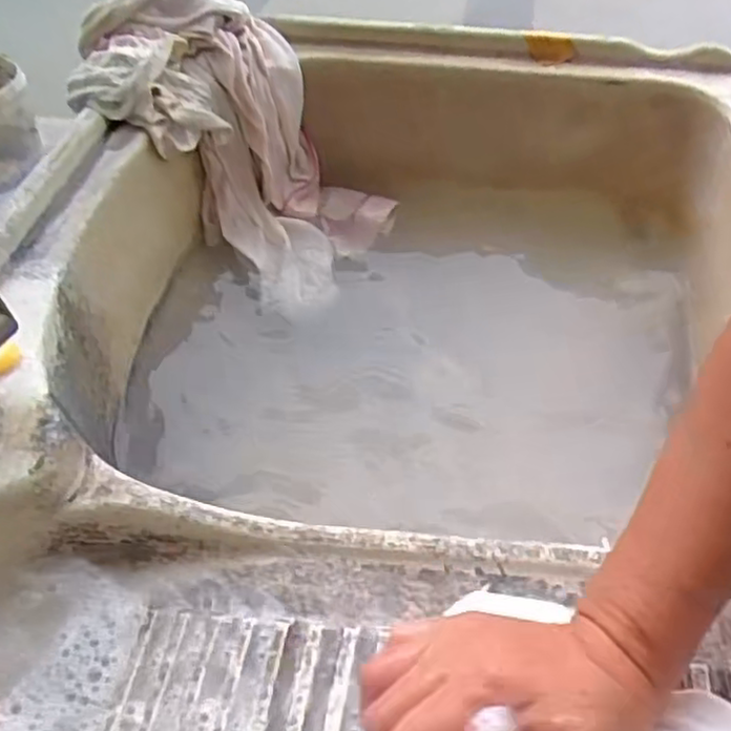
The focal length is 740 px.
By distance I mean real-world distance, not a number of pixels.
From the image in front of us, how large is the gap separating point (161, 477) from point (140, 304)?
0.527ft

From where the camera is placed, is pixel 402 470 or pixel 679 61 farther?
pixel 679 61

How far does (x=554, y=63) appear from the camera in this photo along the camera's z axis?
27.55 inches

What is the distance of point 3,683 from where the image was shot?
0.401 metres

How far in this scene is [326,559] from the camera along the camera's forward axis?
423mm

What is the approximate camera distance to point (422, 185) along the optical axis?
0.776 meters

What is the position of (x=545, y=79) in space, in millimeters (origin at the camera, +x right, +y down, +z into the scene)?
(172, -274, 694)

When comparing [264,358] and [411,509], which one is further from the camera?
[264,358]

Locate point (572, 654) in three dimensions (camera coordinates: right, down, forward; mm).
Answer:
(82, 114, 290)

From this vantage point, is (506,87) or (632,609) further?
(506,87)

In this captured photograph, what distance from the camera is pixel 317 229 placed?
0.742 meters

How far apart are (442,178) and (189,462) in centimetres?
40.1

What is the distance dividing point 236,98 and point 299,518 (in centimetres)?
39.7

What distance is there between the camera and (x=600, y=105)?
0.702 meters

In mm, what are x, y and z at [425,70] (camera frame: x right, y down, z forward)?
(60, -293, 724)

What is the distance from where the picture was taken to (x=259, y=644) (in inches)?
15.55

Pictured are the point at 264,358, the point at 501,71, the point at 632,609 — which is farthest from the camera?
the point at 501,71

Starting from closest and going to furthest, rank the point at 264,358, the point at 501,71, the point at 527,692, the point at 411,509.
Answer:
the point at 527,692 < the point at 411,509 < the point at 264,358 < the point at 501,71

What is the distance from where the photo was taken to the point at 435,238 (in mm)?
754

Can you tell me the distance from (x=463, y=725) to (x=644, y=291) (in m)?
0.478

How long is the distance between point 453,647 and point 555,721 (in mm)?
50

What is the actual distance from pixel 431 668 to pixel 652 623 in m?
0.090

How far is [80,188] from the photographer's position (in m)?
0.578
